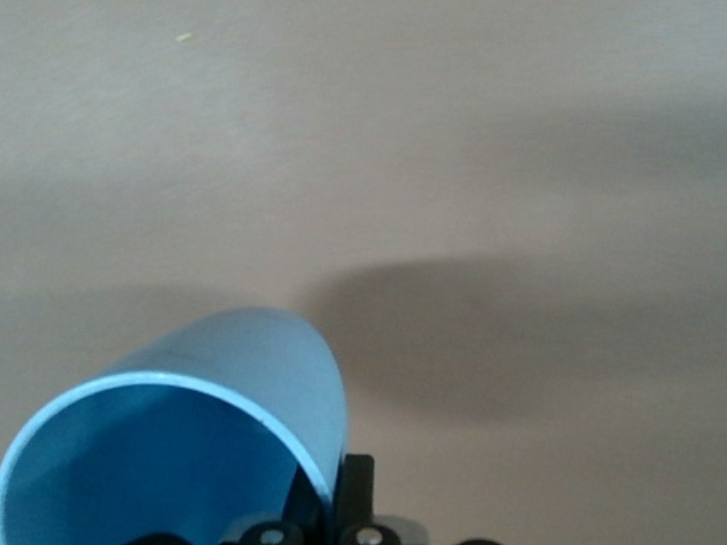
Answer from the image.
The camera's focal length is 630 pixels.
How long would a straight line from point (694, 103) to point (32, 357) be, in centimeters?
32.7cm
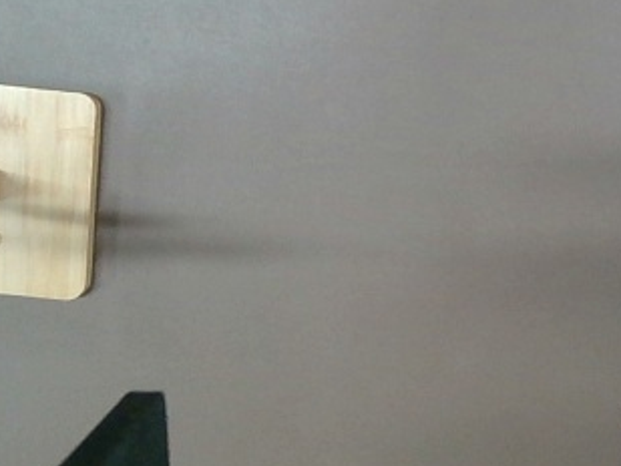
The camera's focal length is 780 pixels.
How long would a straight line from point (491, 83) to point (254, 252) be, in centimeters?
22.8cm
